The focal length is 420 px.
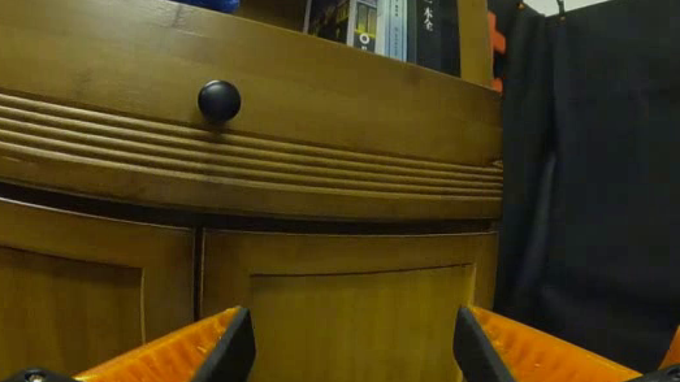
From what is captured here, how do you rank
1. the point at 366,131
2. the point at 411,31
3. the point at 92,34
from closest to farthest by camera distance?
the point at 92,34
the point at 366,131
the point at 411,31

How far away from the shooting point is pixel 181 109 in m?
0.23

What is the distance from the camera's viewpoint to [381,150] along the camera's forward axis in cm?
29.6

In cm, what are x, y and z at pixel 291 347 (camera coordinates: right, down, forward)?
(-3.6, 13.6, 29.4)

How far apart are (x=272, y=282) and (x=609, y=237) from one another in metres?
0.84

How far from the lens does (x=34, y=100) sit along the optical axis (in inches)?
7.35

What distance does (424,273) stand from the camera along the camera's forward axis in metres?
0.34

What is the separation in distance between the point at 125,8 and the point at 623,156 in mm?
963

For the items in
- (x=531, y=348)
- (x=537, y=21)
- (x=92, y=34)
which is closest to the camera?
(x=531, y=348)

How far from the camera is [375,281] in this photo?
31.7 centimetres

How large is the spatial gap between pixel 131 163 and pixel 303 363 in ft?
0.68

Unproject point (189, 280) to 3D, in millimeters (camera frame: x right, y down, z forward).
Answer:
(-97, 69, 255)

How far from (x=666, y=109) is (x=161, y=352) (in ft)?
3.21

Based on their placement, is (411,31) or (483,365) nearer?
(483,365)

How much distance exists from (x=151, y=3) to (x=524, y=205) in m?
0.94

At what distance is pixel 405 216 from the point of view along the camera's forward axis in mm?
308

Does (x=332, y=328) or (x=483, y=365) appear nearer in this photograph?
(x=483, y=365)

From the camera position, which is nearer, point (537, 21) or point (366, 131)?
point (366, 131)

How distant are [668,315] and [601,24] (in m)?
0.81

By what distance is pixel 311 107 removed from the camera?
273mm

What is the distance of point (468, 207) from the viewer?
1.103ft

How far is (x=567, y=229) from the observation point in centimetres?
89.9

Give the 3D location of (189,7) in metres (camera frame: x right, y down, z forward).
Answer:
(-0.101, -0.131, 0.232)
